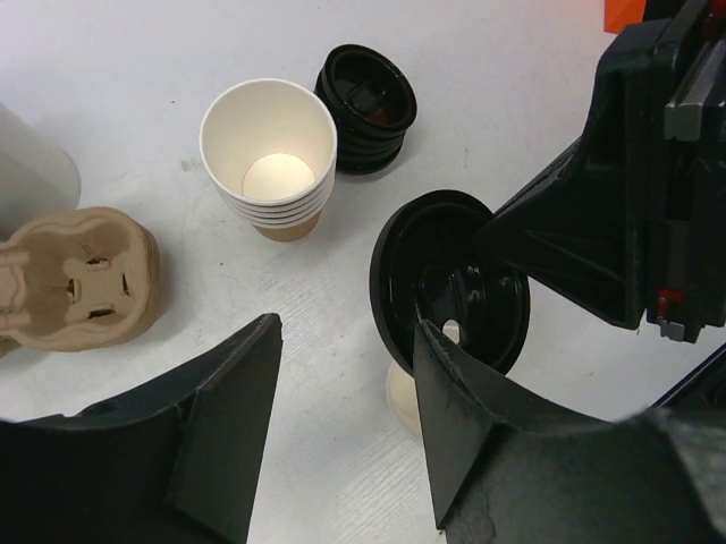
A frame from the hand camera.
closest between point [363, 294] and point [420, 306]: point [420, 306]
closer one (point [143, 220], point [471, 262]): point [471, 262]
depth to point [716, 122]: 0.096 metres
camera proximity point [271, 333] vs point [253, 207]: point [271, 333]
straight-line distance point [363, 294] to point [471, 262]: 0.202 metres
